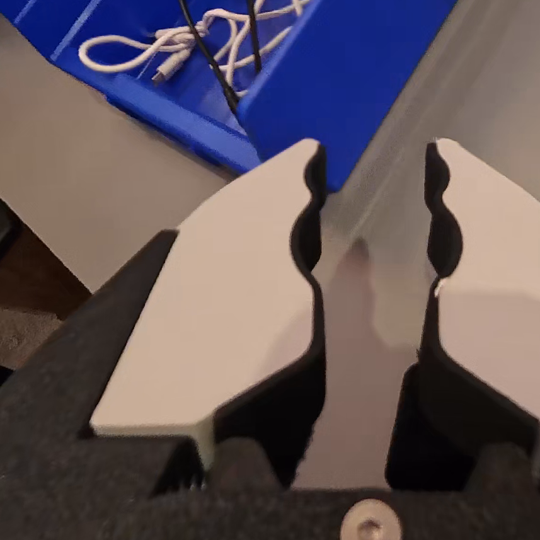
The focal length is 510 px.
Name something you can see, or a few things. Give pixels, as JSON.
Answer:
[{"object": "tangled white cable", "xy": [171, 63]}]

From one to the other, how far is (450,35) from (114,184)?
0.740 ft

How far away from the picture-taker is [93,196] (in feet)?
1.153

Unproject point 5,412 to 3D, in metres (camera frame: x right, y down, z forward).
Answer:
(-0.031, 0.016, 0.075)

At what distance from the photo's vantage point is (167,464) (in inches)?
2.62

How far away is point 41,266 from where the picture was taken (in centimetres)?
94.6

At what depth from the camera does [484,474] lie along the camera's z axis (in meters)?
0.058

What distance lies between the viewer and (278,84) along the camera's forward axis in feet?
0.563

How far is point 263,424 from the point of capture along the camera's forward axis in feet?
0.243

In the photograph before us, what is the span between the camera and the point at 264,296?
84mm

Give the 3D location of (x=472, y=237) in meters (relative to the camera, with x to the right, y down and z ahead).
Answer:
(0.037, -0.006, 0.088)

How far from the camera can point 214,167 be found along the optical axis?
0.306 metres
